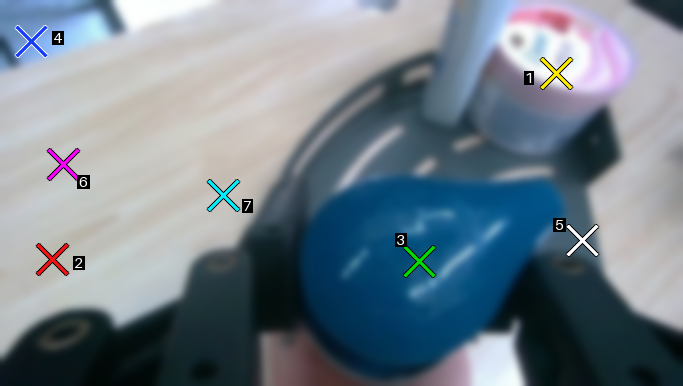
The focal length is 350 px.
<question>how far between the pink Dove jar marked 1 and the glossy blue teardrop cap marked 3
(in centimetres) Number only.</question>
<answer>22.1</answer>
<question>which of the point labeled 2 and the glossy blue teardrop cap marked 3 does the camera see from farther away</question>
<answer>point labeled 2</answer>
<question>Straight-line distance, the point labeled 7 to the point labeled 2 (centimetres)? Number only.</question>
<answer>11.3</answer>
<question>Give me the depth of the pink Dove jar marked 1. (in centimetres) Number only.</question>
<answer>22.8</answer>
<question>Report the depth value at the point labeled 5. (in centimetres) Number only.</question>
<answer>24.5</answer>
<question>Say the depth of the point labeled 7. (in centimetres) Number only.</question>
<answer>25.3</answer>
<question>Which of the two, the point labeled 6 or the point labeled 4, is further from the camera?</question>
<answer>point labeled 4</answer>
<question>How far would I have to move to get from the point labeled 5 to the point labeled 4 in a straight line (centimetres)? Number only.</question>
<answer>168.4</answer>
